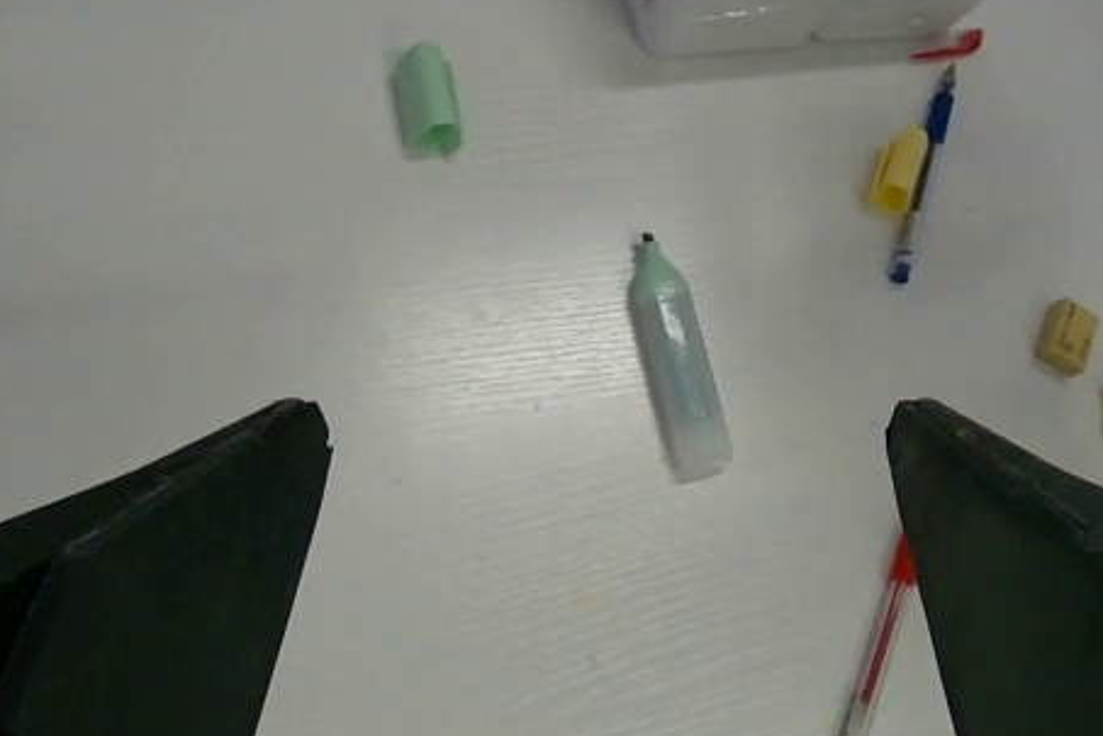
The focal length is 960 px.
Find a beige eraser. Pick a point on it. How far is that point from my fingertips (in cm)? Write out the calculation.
Where the fingertips would meet: at (605, 417), depth ≈ 14.9 cm
Beige eraser: at (1065, 342), depth ≈ 45.9 cm
Forward = object depth - fingertip depth = 45.9 - 14.9 = 31.0 cm
Right of the fingertips ≈ 21.0 cm
Down from the fingertips ≈ -0.2 cm
Straight-line distance = √(forward² + right² + down²) = √(31.0² + 21.0² + (-0.2)²) = 37.4 cm
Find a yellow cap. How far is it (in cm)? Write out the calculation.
Pixel: (897, 176)
Edge pixels: (886, 212), (911, 131)
Span in the image = √((911 - 886)² + (212 - 131)²) = 85 px
Actual span ≈ 4.2 cm
Distance from the camera = focal length × actual span / span in the image = 960 × 4.2 / 85 = 47.4 cm
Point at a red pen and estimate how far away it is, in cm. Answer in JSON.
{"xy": [865, 695], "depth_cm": 37.9}
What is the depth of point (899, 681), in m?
0.39
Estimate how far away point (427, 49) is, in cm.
39.1
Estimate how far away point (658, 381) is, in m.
0.39
